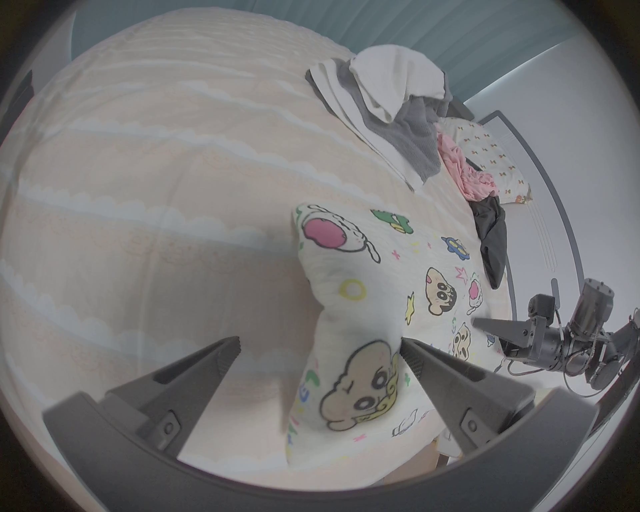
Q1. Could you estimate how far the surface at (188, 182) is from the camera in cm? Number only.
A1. 9.6

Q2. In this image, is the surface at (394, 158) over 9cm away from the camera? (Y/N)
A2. Y

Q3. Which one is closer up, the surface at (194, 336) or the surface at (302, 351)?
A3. surface at (194, 336)

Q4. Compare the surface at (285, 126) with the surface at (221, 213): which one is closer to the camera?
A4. surface at (221, 213)

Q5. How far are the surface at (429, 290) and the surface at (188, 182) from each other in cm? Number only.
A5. 19.9

